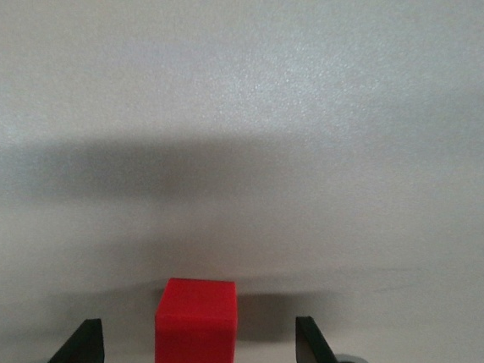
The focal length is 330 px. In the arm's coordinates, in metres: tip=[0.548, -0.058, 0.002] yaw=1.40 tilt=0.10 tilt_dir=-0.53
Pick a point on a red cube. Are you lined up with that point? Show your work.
Red cube: pixel (195, 331)
Going straight down, the gripper lands at: (199, 323)
Error right in the image ≈ 0.001 m
Error up in the image ≈ 0.013 m, ignoring height (the point only appears below the landing spot because of the viewpoint)
Image right, in the arm's axes = (cos(yaw), sin(yaw)) = (cos(1.40), sin(1.40)) = (0.170, 0.985)
Image up, in the arm's axes = (-sin(yaw), cos(yaw)) = (-0.985, 0.170)
Move = error right * image right + error up * image up = 0.001 * (0.170, 0.985) + 0.013 * (-0.985, 0.170) = (-0.013, 0.003) m
New position = tip + move = (0.548, -0.058) + (-0.013, 0.003) = (0.535, -0.055) m
Length of the move = sqrt((-0.013)^2 + 0.003^2) = 0.013 m
Lined up (within 0.02 m)? 0.013 < 0.02, so yes
